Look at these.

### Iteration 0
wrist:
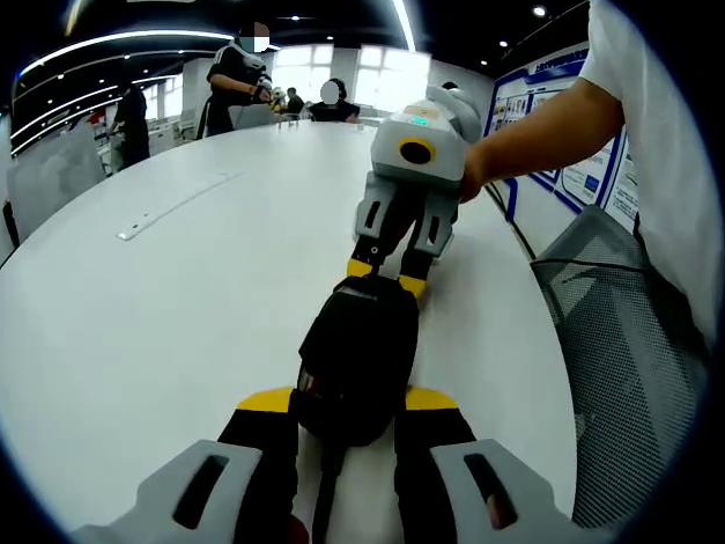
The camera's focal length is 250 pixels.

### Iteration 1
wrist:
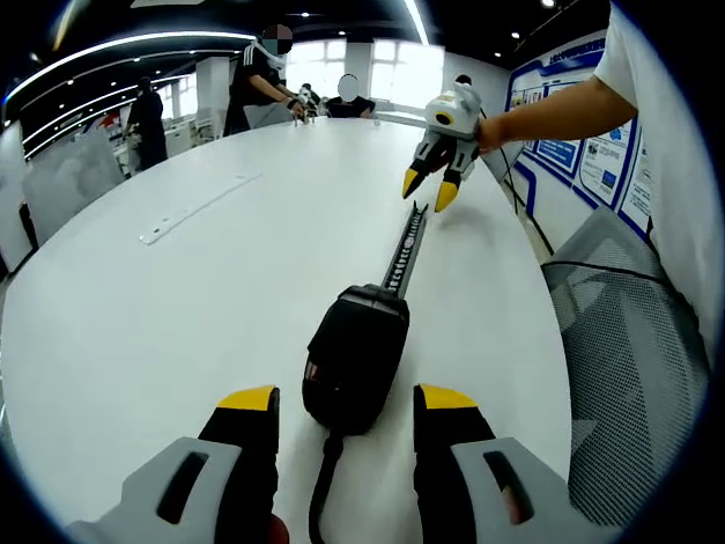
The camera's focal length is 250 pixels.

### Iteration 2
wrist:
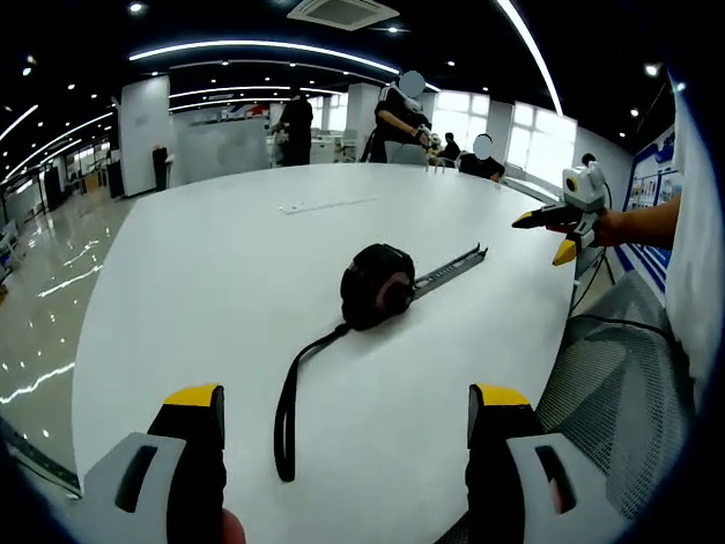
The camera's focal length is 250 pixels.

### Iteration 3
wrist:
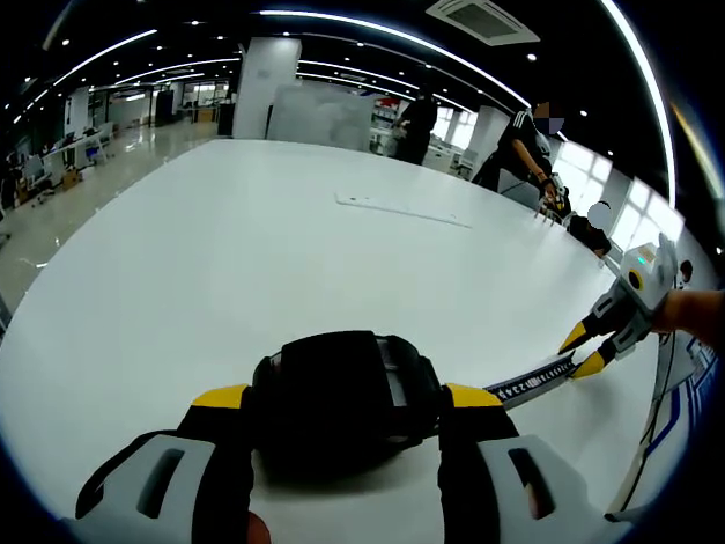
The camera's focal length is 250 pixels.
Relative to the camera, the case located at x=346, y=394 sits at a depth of 0.073 m.
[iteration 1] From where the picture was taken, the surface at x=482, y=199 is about 0.510 m away.
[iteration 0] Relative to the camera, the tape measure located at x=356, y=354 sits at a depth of 0.088 m.
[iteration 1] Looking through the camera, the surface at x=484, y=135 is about 0.313 m away.
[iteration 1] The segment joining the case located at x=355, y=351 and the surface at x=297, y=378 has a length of 0.089 m.
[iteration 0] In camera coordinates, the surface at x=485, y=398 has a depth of 0.156 m.
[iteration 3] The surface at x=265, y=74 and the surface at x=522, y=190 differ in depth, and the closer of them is the surface at x=522, y=190.
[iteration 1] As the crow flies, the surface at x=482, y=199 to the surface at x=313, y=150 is 0.508 m.
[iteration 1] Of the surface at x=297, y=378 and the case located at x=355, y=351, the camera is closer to the case located at x=355, y=351.
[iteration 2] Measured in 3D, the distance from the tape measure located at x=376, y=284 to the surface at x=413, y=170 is 1.306 m.
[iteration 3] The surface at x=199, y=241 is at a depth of 0.238 m.
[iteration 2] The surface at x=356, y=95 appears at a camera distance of 4.808 m.
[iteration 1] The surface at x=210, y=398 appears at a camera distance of 0.141 m.
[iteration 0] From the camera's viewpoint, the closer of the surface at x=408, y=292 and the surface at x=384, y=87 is the surface at x=408, y=292.
